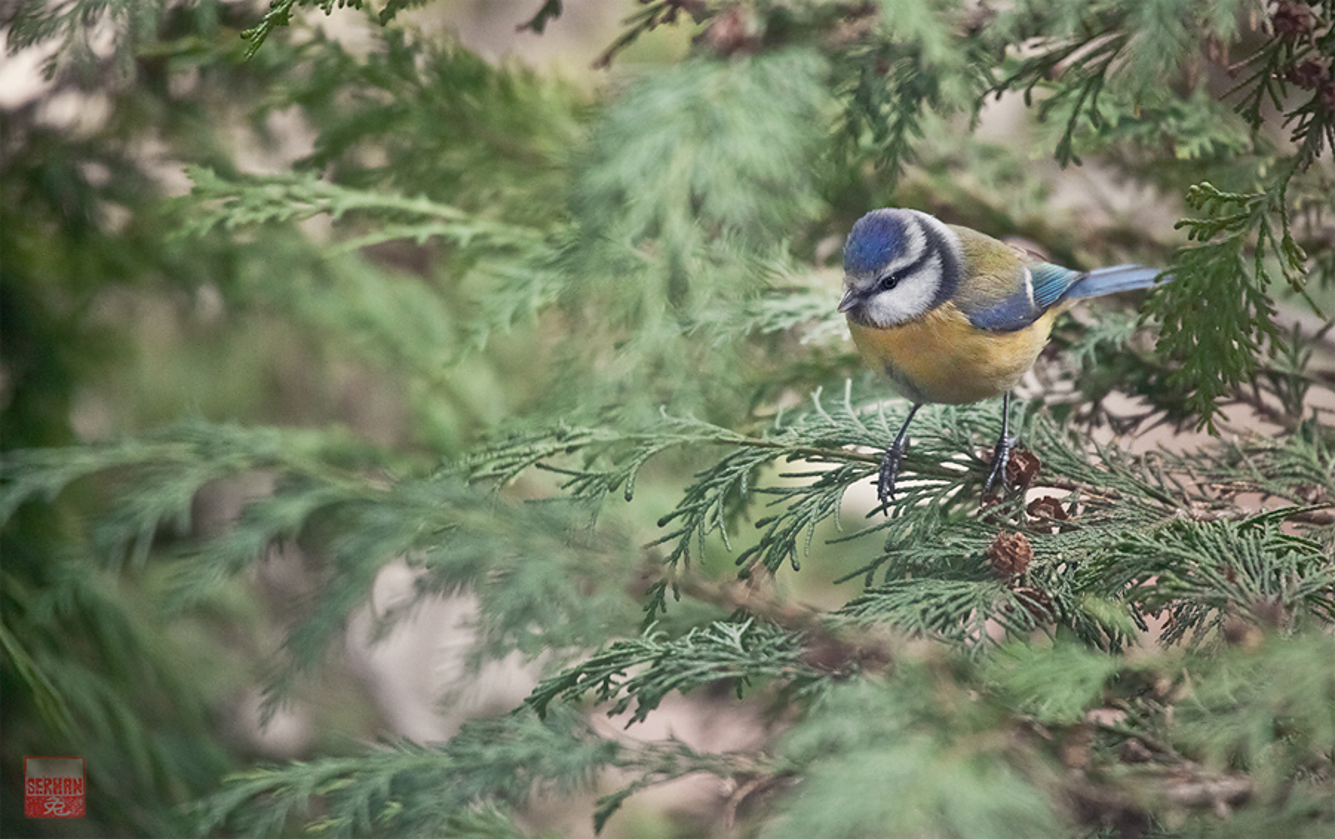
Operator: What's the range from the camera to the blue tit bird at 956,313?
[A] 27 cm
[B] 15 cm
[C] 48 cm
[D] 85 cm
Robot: C
